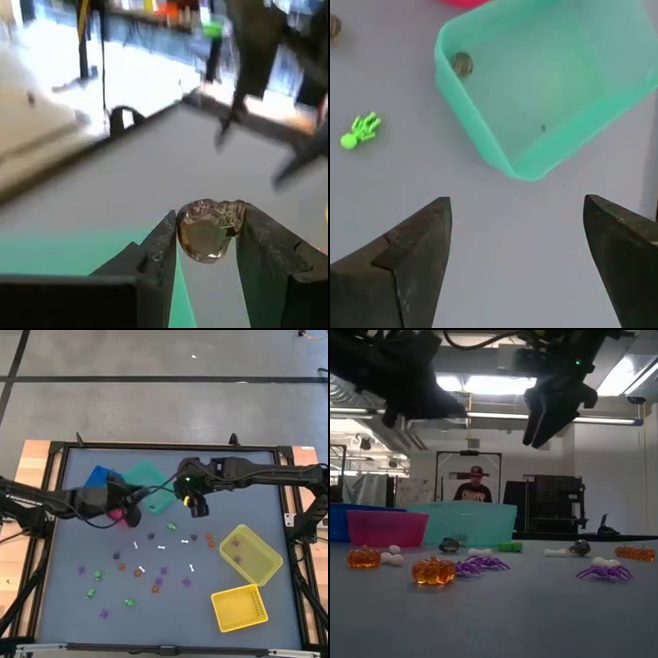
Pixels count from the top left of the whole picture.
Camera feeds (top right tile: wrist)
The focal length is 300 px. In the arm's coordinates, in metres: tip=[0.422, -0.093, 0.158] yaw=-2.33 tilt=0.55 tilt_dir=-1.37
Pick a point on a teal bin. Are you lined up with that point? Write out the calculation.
Teal bin: at (552, 82)
Where the gripper would land: (439, 199)
Offset right in the picture ≈ 0.112 m
Offset up in the picture ≈ 0.116 m
Picture right, in the arm's axes = (cos(yaw), sin(yaw)) = (cos(-2.33), sin(-2.33)) = (-0.688, -0.725)
Picture up, in the arm's axes = (-sin(yaw), cos(yaw)) = (0.725, -0.688)
Move = offset right × picture right + offset up × picture up = 0.112 × (-0.688, -0.725) + 0.116 × (0.725, -0.688) = (0.007, -0.161) m
Target = tip + move = (0.422, -0.093) + (0.007, -0.161) = (0.429, -0.254) m
Length of the move = √(0.007² + (-0.161)²) = 0.161 m
Lined up (within 0.02 m)? 0.161 ≥ 0.02, so no
